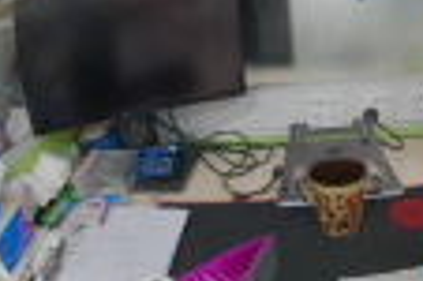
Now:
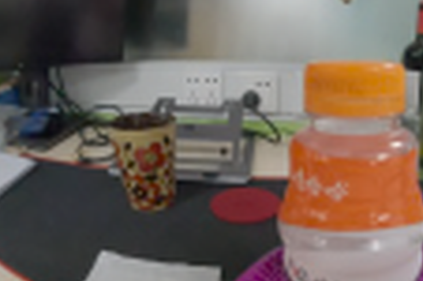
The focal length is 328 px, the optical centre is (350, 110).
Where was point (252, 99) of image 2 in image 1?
[372, 114]
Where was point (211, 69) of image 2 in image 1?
[333, 92]
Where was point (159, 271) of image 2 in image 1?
[392, 279]
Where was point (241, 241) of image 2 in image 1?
out of view
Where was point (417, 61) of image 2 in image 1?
out of view
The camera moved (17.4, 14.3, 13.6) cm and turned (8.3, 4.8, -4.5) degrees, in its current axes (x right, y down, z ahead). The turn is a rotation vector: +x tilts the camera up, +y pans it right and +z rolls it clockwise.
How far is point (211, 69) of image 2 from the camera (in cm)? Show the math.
Same point in image 1: (333, 92)
Lens distortion: too large to triangulate
Depth ≈ 61.1 cm
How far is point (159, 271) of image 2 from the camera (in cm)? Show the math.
Same point in image 1: (392, 279)
Lens distortion: too large to triangulate
Depth ≈ 22.6 cm
